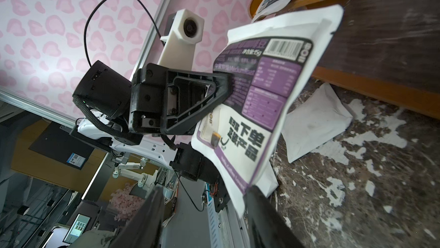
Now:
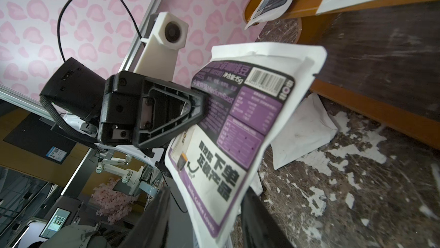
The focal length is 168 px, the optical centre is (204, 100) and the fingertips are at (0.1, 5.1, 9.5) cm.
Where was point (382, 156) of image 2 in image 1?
[402, 140]
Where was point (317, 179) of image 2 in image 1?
[334, 169]
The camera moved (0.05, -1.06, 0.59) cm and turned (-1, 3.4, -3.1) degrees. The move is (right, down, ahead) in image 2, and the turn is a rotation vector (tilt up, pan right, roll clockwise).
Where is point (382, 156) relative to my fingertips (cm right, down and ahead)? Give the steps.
Same point in image 1: (402, 140)
Lens distortion: small, but non-square pixels can throw off triangulation
Depth ≈ 19.7 cm
Right of the camera ≈ 21.0 cm
Down from the camera ≈ 6.2 cm
From the fingertips = (right, down, depth) − fingertips = (21.0, 6.2, 19.7) − (0.1, 5.1, 9.5) = (20.9, 1.1, 10.2) cm
Would closing now pinch that exact spot? no
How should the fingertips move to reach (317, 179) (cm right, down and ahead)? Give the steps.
Same point in image 1: (334, 169)
Lens distortion: small, but non-square pixels can throw off triangulation
Depth ≈ 24.5 cm
Right of the camera ≈ 16.6 cm
Down from the camera ≈ 10.8 cm
From the fingertips = (right, down, depth) − fingertips = (16.6, 10.8, 24.5) − (0.1, 5.1, 9.5) = (16.5, 5.7, 15.0) cm
Would closing now pinch that exact spot? no
